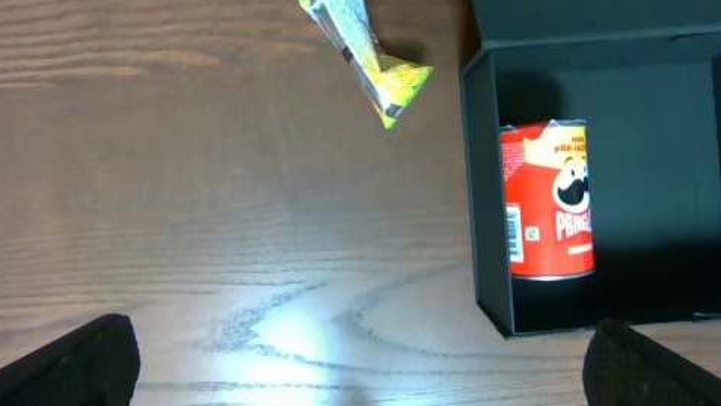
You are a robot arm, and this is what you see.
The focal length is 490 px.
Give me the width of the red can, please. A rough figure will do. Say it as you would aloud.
five centimetres
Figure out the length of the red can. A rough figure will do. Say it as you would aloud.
ten centimetres
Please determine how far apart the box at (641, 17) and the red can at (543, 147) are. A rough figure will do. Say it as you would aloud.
ten centimetres
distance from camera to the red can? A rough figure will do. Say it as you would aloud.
thirty-one centimetres
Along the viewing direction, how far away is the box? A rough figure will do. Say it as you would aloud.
thirty centimetres
